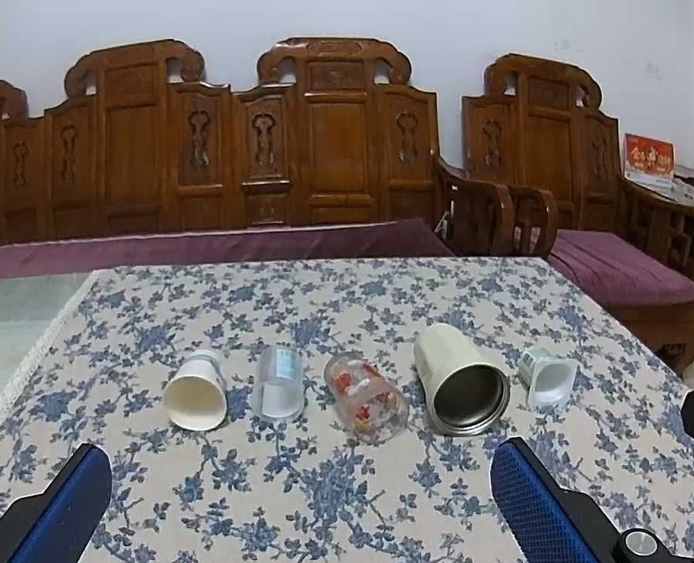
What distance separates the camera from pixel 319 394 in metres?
0.561

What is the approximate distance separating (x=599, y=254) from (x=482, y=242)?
1.556 ft

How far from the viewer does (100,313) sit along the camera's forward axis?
0.722m

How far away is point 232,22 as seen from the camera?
56.38 inches

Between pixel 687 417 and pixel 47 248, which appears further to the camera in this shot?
pixel 47 248

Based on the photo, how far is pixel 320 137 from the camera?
1548 millimetres

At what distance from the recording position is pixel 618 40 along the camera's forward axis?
5.154 ft

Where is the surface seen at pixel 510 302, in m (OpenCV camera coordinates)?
(0.296, 0.036, 0.817)

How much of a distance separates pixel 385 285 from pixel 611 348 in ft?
1.371

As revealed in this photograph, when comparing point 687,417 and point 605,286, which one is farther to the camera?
point 605,286

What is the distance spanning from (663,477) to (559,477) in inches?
5.54

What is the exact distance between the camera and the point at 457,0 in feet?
4.873

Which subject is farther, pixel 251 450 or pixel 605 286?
pixel 605 286

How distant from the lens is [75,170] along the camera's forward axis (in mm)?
1448

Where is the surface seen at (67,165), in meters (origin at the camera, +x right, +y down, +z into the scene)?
(-0.990, -0.437, 1.441)

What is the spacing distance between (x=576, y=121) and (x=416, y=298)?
1306mm

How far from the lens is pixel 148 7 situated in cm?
136.1

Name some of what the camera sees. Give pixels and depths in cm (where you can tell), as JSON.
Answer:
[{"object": "clear plastic cup", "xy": [277, 386]}, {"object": "table", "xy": [303, 558], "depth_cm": 34.1}, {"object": "white paper cup", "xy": [195, 394], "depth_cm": 47.2}]
